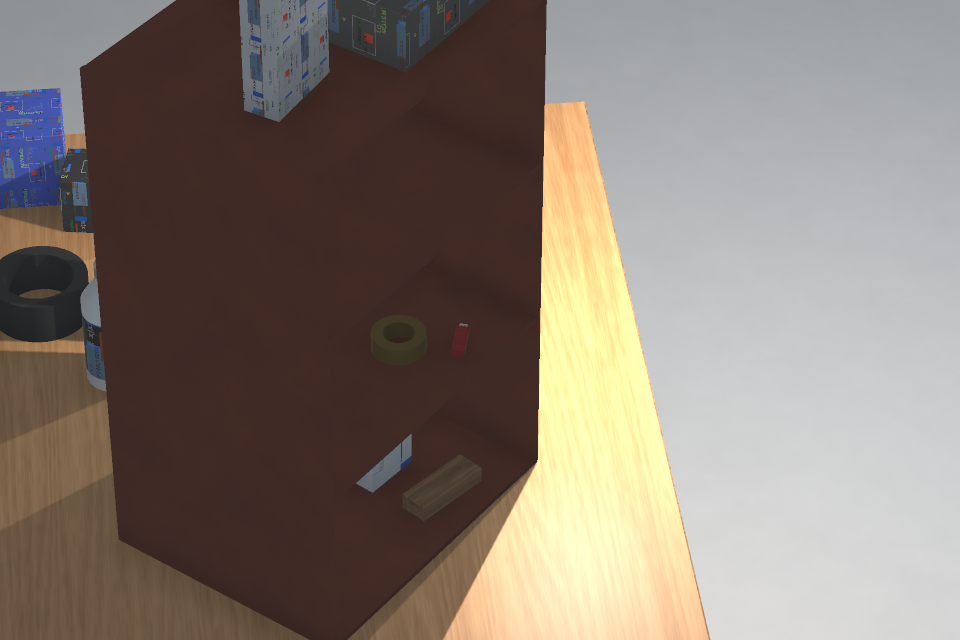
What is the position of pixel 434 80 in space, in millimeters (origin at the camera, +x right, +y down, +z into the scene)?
(-41, -215, 3167)

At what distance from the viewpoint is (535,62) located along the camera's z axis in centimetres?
332.0

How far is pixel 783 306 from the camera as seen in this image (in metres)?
4.848

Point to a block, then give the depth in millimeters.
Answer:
(441, 487), 3572 millimeters

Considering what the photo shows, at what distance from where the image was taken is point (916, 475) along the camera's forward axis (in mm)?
4581

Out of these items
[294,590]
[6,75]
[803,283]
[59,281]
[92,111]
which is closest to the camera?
[92,111]

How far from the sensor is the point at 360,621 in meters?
3.449

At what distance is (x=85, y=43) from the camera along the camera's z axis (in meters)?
5.326

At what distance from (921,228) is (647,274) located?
405mm

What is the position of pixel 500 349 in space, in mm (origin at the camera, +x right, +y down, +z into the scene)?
(20, 29, 3473)

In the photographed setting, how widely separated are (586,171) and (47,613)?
0.906 meters

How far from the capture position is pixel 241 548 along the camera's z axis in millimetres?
3425

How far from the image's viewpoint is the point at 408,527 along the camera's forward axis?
355.4cm

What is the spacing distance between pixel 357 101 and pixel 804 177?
2.017 meters

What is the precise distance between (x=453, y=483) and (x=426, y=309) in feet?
0.613

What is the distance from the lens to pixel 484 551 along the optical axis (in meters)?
3.536

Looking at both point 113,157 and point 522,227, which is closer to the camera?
point 113,157

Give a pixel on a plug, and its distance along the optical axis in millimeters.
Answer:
[460,340], 3470 millimeters
